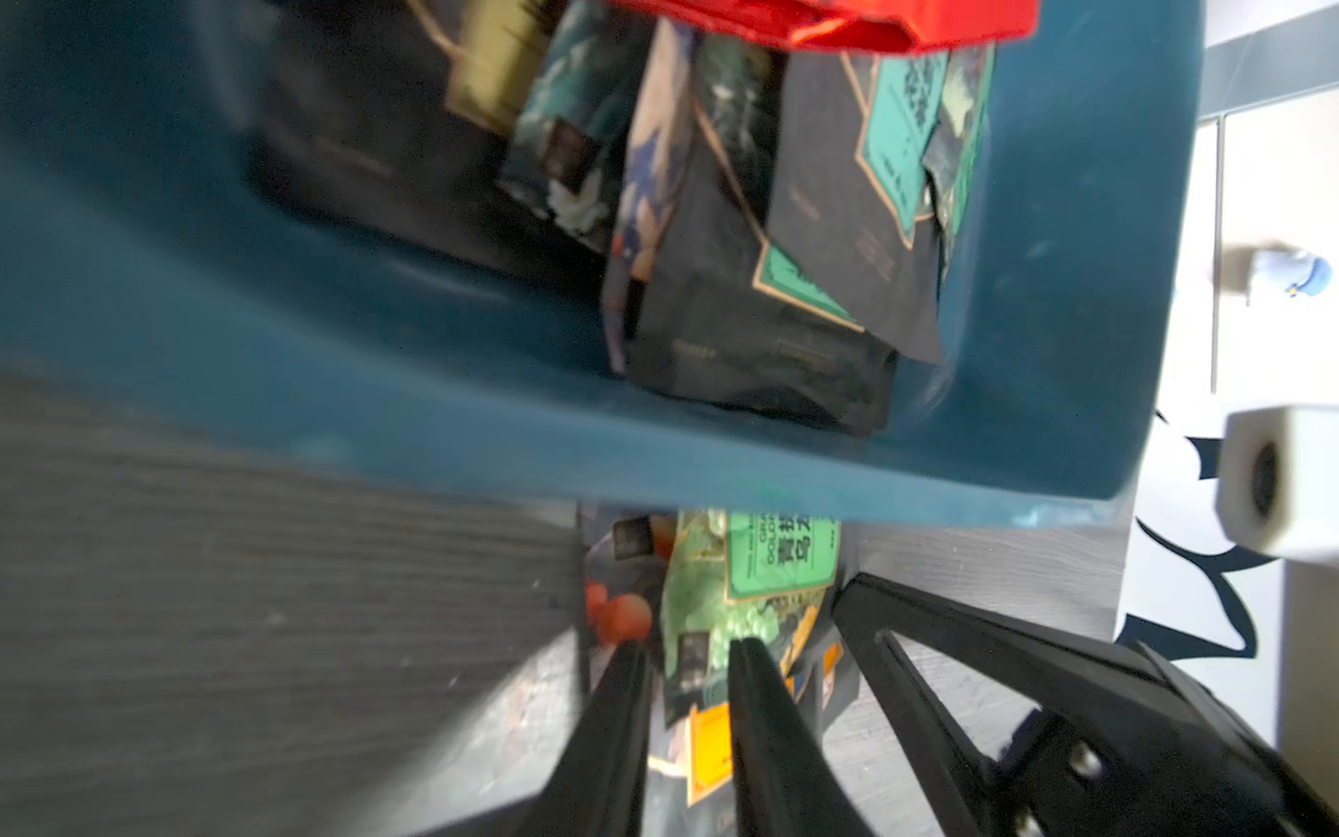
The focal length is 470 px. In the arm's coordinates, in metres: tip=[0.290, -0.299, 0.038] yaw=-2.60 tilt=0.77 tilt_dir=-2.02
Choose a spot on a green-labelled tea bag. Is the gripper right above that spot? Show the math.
Green-labelled tea bag: at (778, 559)
Spot straight below the gripper: (664, 660)
Offset right in the picture ≈ 0.036 m
Offset up in the picture ≈ 0.012 m
Picture right, in the arm's axes = (cos(yaw), sin(yaw)) = (cos(-2.60), sin(-2.60)) = (-0.857, -0.516)
Picture up, in the arm's axes = (-sin(yaw), cos(yaw)) = (0.516, -0.857)
Move = offset right × picture right + offset up × picture up = 0.036 × (-0.857, -0.516) + 0.012 × (0.516, -0.857) = (-0.025, -0.029) m
New position = tip + move = (0.290, -0.299) + (-0.025, -0.029) = (0.265, -0.328) m
Distance to move = √((-0.025)² + (-0.029)²) = 0.038 m
Lined up (within 0.02 m)? 0.038 ≥ 0.02, so no
